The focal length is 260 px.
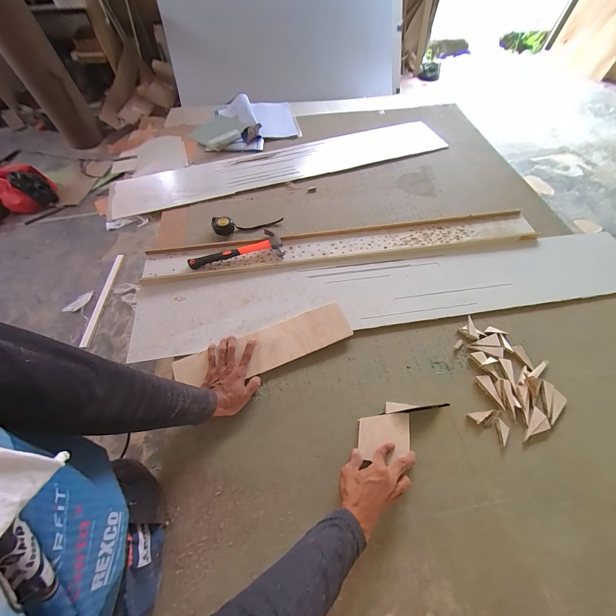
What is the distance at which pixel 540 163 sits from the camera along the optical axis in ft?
6.589

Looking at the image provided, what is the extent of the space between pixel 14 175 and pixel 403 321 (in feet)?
8.782

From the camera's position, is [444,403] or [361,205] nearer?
[444,403]

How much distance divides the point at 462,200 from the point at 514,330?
1.488 feet

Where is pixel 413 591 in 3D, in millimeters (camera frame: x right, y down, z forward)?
(168, 453, 417)

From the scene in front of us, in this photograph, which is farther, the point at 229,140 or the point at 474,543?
the point at 229,140

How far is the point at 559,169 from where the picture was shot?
198.9cm

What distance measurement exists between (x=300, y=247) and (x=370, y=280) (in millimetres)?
226

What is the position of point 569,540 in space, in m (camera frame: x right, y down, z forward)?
(0.452, 0.401, 0.449)

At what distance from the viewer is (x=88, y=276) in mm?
1681

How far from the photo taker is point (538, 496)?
1.569 ft

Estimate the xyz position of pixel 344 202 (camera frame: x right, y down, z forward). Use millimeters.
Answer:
(123, -353, 869)

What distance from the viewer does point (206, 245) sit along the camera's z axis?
0.756 metres

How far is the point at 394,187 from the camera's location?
0.896 metres

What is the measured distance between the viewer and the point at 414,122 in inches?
40.62

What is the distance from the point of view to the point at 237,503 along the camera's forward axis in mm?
474

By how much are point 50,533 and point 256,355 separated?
397 mm

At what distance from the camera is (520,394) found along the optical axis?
0.560 metres

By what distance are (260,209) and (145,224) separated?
5.079ft

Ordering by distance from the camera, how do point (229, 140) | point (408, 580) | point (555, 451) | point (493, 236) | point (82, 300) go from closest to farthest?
point (408, 580), point (555, 451), point (493, 236), point (229, 140), point (82, 300)

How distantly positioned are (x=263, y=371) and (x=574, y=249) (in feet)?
2.970

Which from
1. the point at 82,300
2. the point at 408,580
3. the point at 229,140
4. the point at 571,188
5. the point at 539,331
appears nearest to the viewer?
the point at 408,580

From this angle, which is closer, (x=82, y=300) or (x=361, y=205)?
(x=361, y=205)
